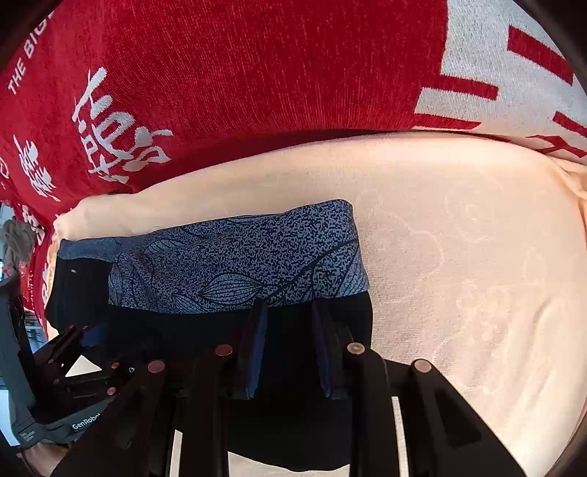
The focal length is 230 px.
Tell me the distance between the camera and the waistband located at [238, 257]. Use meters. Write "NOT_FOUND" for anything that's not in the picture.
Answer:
About 0.141 m.
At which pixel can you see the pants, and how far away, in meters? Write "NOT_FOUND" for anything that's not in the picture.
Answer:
[300, 403], 0.106 m
